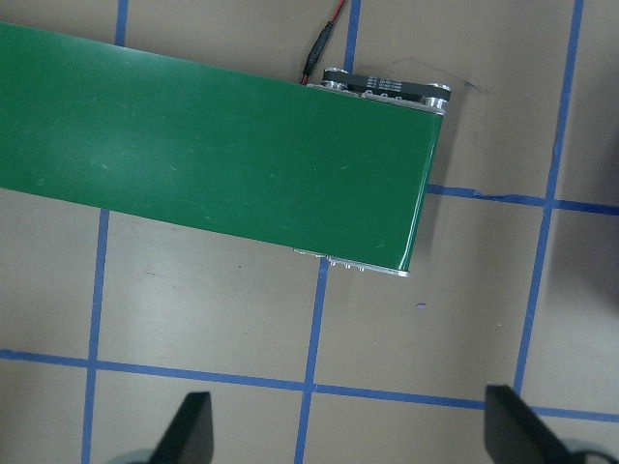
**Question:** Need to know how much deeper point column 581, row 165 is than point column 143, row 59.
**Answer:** Roughly 8.5 cm.

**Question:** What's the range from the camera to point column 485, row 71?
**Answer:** Roughly 48.0 cm.

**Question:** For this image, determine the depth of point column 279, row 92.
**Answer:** Roughly 41.1 cm.

